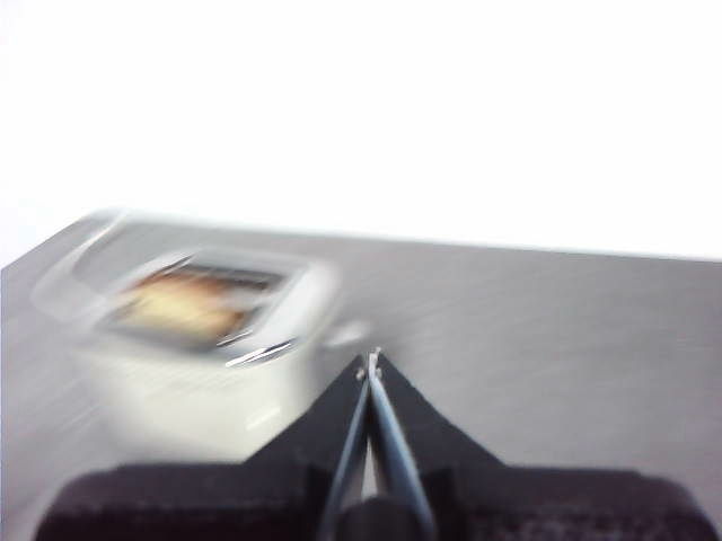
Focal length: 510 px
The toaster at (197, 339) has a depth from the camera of 0.47 metres.
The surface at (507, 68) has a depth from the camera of 0.69 metres.
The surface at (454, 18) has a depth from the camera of 0.68 metres.
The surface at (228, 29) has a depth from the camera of 0.78 metres.
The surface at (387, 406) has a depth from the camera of 0.10 metres.
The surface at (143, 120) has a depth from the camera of 0.92 metres.
